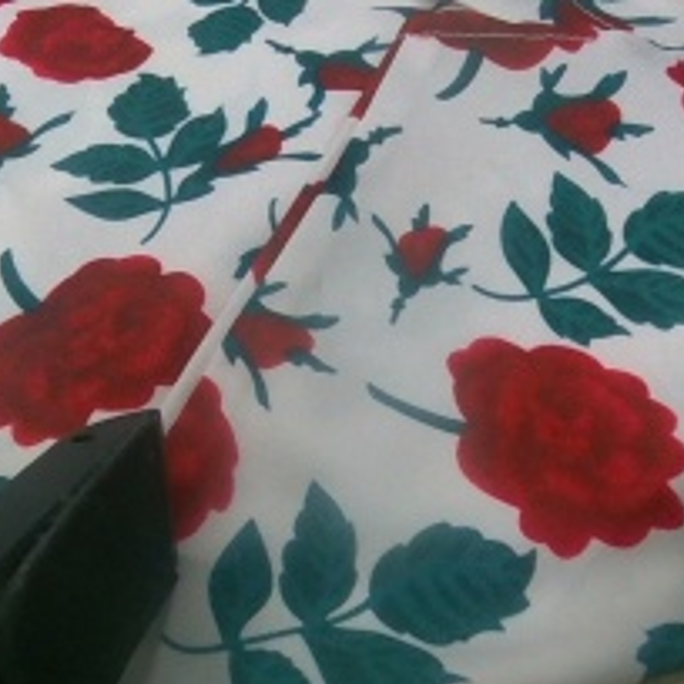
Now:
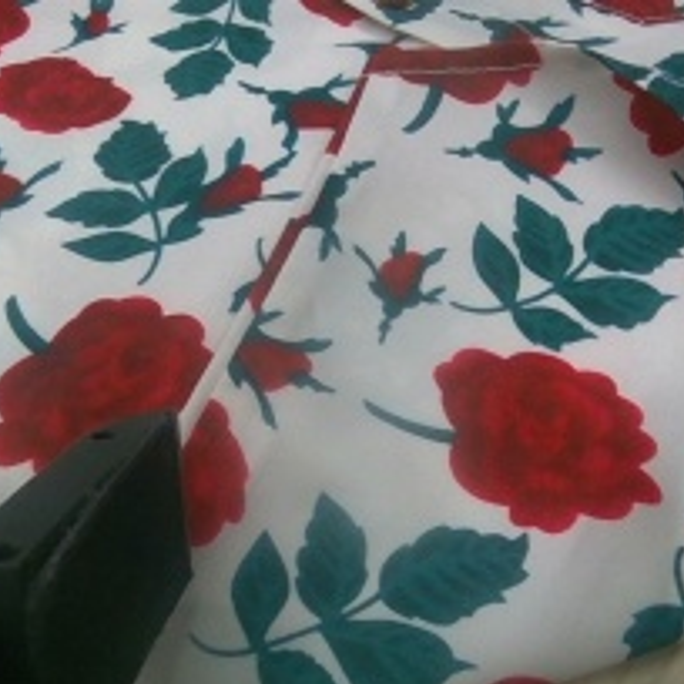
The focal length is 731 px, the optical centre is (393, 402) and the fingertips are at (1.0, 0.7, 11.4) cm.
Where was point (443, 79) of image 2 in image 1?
[484, 43]
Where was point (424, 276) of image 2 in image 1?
[445, 254]
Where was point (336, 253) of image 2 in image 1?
[352, 222]
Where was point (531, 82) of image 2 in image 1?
[581, 49]
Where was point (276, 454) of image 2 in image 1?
[268, 437]
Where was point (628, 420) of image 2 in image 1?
[660, 425]
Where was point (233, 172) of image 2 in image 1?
[252, 133]
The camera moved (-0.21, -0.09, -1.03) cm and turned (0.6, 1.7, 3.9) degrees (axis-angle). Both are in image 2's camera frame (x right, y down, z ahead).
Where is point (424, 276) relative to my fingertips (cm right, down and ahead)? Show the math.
In image 1: (445, 254)
Lens distortion: small
With the camera's turn undone = (445, 254) rotated by (-0.6, -1.7, -3.9) degrees = (413, 260)
Disparity in y = 260 - 276 = -16 px
Pixels from centre = 260 - 402 = -142 px
Depth = (focal length * move down - pixels from centre * move ahead) / disparity = (731 * (-0.09) - (-142) * (-1.03)) / (-16) = (-65.79 - 146.26) / (-16) = -212.05 / (-16) = 13.3 cm
Right of the camera = (x - centre x) * depth / focal length = (424 - 393) * 13.3 / 731 = 0.6 cm
Down from the camera = (y - centre y) * depth / focal length = (276 - 402) * 13.3 / 731 = -2.3 cm
From the fingertips = (right, down, depth) - fingertips = (0.6, -2.3, 13.3) - (1.0, 0.7, 11.4) = (-0.4, -3.0, 1.9) cm
Between the fingers? no
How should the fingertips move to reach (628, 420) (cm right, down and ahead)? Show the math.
In image 1: (660, 425)
Lens distortion: small
With the camera's turn undone = (660, 425) rotated by (-0.6, -1.7, -3.9) degrees = (637, 415)
Disparity in x = 637 - 628 = 9 px, too small to triangulate
Depth by eye: about 12.2 cm
Right of the camera = (x - centre x) * depth / focal length = (628 - 393) * 12.2 / 731 = 3.9 cm
Down from the camera = (y - centre y) * depth / focal length = (420 - 402) * 12.2 / 731 = 0.3 cm
From the fingertips = (right, down, depth) - fingertips = (3.9, 0.3, 12.2) - (1.0, 0.7, 11.4) = (2.9, -0.4, 0.8) cm
Between the fingers? maybe
